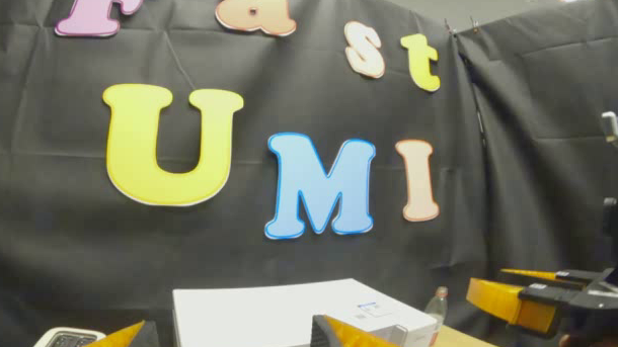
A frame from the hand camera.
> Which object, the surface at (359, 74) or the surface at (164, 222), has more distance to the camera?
The more distant is the surface at (359, 74).
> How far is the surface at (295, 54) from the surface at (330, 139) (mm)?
Just about 315 millimeters.
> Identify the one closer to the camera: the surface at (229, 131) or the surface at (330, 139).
Going with the surface at (229, 131).
